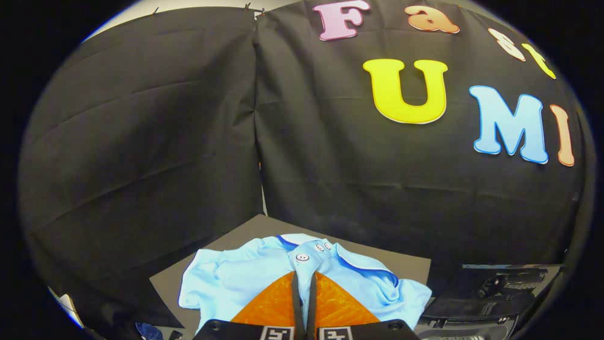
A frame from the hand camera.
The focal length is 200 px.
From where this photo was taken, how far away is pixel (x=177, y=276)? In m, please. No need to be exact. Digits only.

0.25

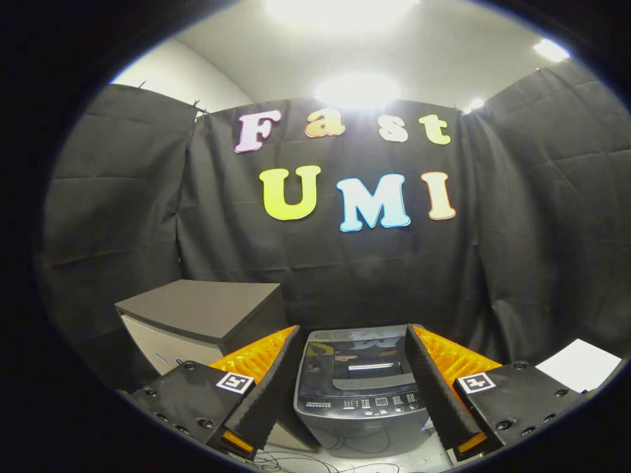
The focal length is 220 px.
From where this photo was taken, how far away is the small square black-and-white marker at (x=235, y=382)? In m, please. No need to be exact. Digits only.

0.07

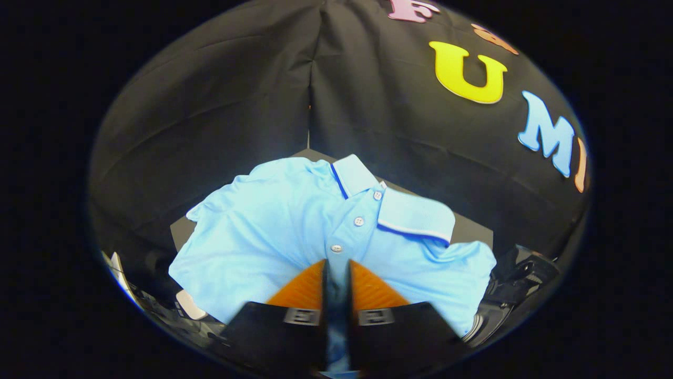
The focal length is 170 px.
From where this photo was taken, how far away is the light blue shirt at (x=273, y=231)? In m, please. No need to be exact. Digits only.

0.16

